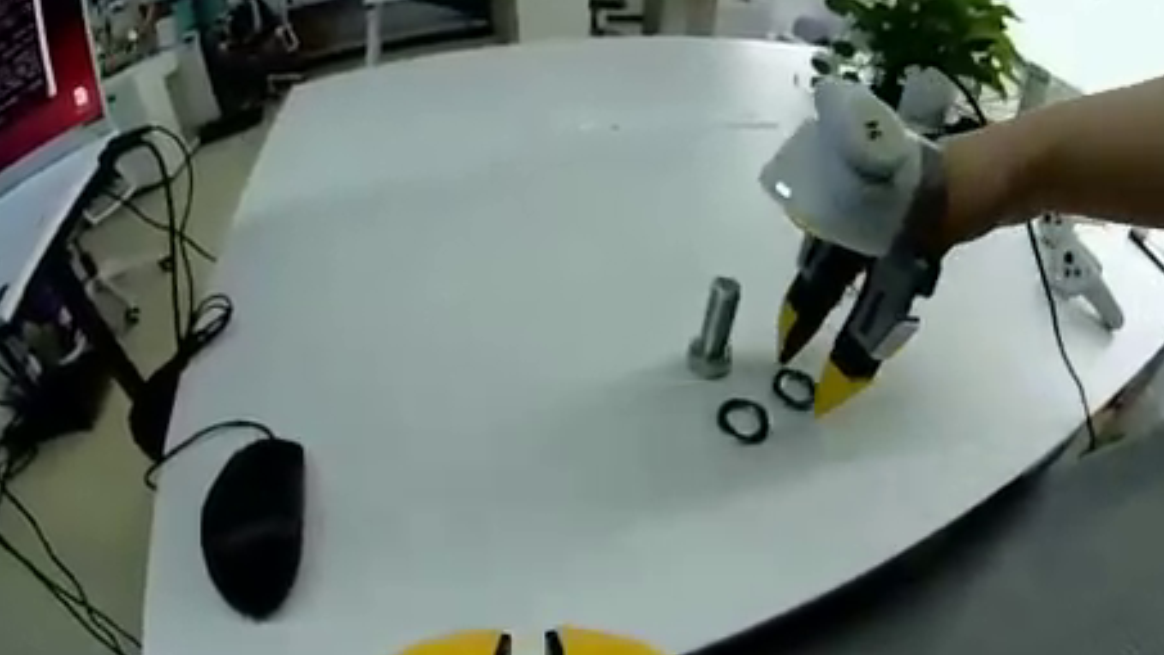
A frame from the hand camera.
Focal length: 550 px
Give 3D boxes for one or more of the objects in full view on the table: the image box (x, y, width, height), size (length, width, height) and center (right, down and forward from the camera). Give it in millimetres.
black computer mouse: [200, 437, 106, 182], [104, 56, 34], [-177, 107, 248] mm
metal bolt: [686, 277, 54, 103], [26, 21, 65], [85, 4, 347] mm

